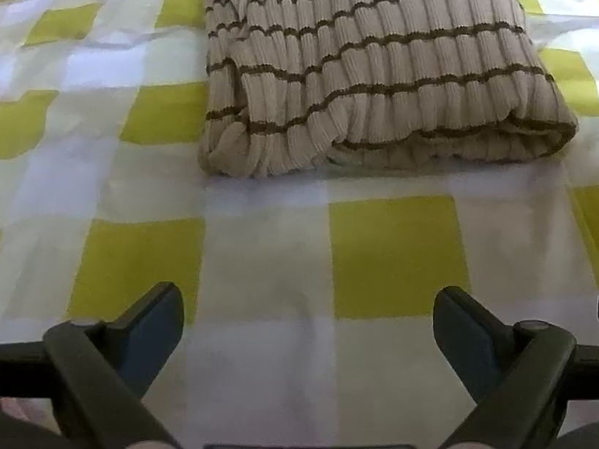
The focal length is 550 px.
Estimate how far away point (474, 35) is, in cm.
25.1
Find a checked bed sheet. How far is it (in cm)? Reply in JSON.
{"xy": [378, 245], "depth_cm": 22.6}
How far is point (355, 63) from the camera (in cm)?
24.2
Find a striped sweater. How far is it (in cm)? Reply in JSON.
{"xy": [371, 47], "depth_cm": 24.7}
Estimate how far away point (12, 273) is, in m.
0.225
